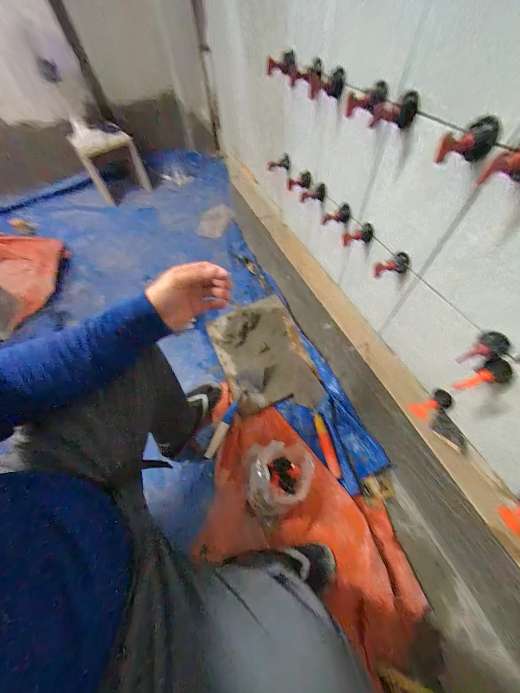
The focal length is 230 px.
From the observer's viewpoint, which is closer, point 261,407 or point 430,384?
point 430,384

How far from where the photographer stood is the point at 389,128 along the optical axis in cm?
29.5

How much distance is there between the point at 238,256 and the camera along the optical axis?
3.762 feet

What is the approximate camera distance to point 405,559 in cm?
58.5

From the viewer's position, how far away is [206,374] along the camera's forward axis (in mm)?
880

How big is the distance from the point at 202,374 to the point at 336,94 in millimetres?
795

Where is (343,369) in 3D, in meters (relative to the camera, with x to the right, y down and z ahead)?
(0.265, 0.072, 0.737)

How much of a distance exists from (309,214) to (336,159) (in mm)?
112

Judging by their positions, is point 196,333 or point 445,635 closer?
point 445,635

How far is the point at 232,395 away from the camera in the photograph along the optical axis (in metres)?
0.791

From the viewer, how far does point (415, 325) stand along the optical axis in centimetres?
38.0

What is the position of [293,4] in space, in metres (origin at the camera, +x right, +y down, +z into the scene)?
(0.059, -0.614, 0.418)

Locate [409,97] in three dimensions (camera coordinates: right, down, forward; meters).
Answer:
(0.167, -0.277, 0.260)

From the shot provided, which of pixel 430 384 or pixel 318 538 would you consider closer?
pixel 430 384

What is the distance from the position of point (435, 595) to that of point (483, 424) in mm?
520

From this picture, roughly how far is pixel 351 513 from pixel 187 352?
74.4 cm

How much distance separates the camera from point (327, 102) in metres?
0.378

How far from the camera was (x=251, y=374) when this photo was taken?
2.678ft

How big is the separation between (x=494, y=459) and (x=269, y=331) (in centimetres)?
71.0

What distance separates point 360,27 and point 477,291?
1.393 ft

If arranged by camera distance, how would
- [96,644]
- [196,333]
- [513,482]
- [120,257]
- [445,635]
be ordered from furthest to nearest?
[120,257], [196,333], [445,635], [513,482], [96,644]

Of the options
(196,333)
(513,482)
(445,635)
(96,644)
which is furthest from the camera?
(196,333)

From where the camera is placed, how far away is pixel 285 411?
2.556ft
